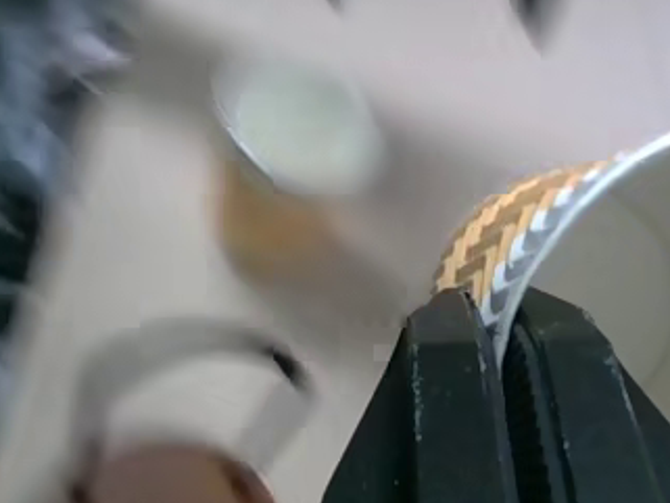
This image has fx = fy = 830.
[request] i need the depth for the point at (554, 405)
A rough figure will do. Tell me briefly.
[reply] About 3 inches from the camera.
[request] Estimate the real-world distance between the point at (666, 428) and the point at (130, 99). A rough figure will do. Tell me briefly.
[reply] ~17 inches
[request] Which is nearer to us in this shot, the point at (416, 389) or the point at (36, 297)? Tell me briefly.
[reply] The point at (416, 389), by the look of it.
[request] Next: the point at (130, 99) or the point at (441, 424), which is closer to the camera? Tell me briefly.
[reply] The point at (441, 424) is closer to the camera.
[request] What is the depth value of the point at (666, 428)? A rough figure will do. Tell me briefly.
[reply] Somewhere near 3 inches.
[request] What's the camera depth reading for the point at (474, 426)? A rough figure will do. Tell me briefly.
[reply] It's 3 inches away.
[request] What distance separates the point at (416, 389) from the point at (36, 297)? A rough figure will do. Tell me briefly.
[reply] About 13 inches.
